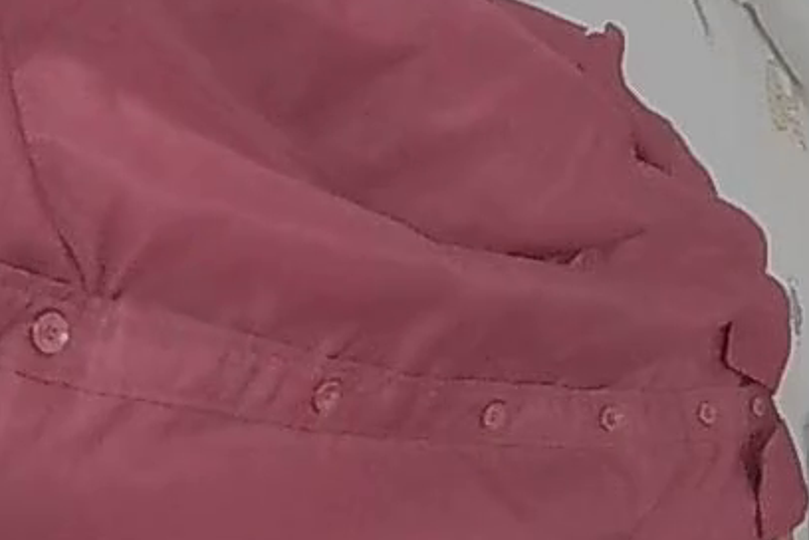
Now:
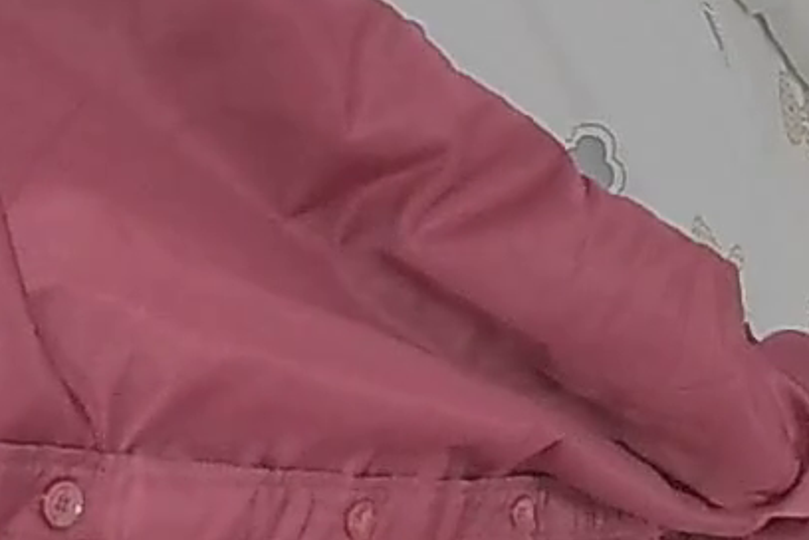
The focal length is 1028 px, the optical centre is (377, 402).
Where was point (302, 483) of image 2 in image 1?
[270, 352]
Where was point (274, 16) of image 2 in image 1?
out of view
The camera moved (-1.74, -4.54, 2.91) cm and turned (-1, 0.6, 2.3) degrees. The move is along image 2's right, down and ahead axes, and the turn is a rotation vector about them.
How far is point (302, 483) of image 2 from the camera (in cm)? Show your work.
Match in image 1: (270, 352)
Lens distortion: small
Without the rotation = (270, 352) rotated by (1, -0.6, -2.3) degrees = (257, 338)
Parallax in y = 338 − 483 = -145 px
Pixels from centre = 338 − 402 = -64 px
Depth = (focal length × move down − pixels from centre × move ahead) ÷ parallax = (1028 × (-4.54) − (-64) × 2.91) ÷ (-145) = (-4667.12 − (-186.24)) ÷ (-145) = -4480.88 ÷ (-145) = 30.9 cm
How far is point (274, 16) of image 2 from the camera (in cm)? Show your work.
Match in image 1: out of view, so can't triangulate
Estimated depth ≈ 28.5 cm
